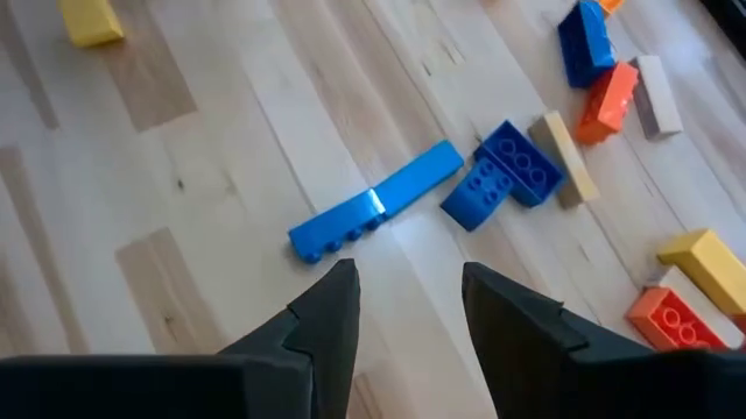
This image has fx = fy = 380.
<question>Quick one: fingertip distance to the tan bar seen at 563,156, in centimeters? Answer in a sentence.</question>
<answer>The tan bar seen at 563,156 lies roughly 23.5 cm from the fingertips.</answer>
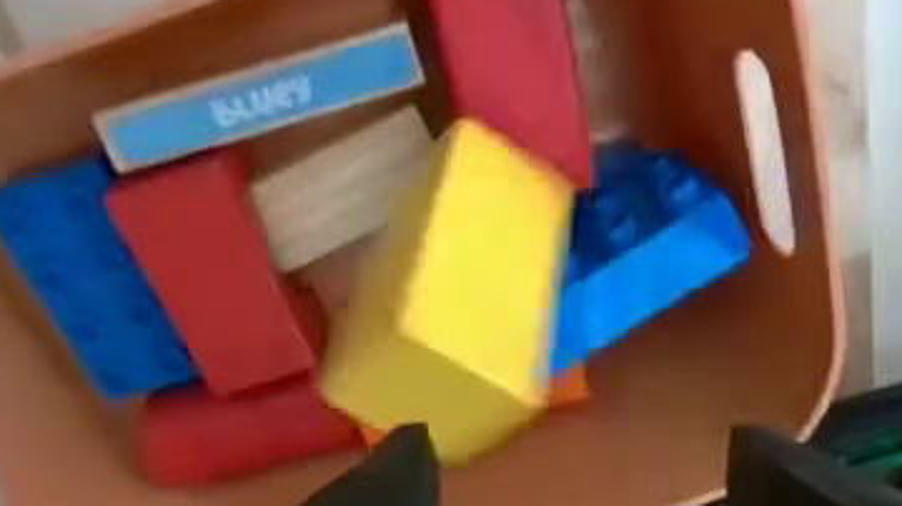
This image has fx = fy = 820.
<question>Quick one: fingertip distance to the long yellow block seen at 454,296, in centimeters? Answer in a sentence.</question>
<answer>The long yellow block seen at 454,296 lies roughly 6.3 cm from the fingertips.</answer>
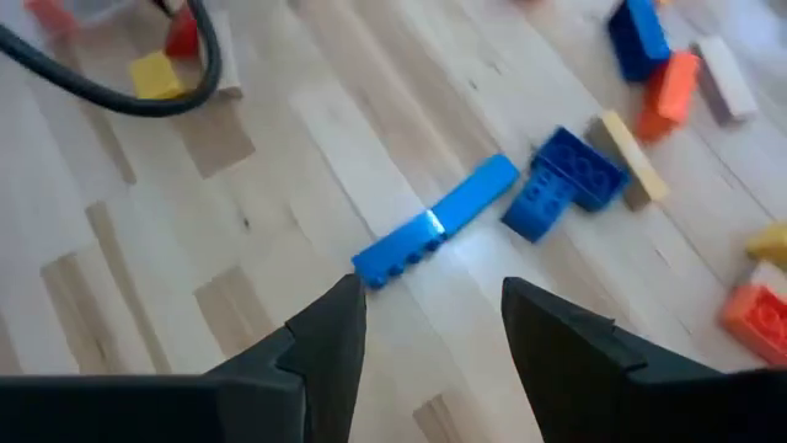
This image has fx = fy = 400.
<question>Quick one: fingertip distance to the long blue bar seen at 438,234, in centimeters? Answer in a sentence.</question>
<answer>The long blue bar seen at 438,234 lies roughly 17.7 cm from the fingertips.</answer>
